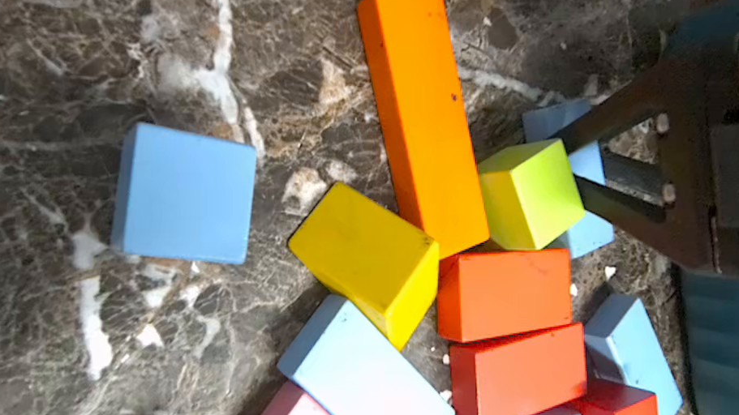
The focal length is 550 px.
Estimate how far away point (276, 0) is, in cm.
17.8
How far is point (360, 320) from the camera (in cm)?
17.4
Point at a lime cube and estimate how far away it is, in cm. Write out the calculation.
Pixel: (528, 196)
Opposite edges: (485, 206), (577, 187)
Apparent span = √((577 - 485)² + (206 - 187)²) = 94 px
Real span ≈ 3.5 cm
Distance from the camera = focal length · real span / apparent span = 550 · 3.5 / 94 = 20.5 cm
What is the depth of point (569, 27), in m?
0.251
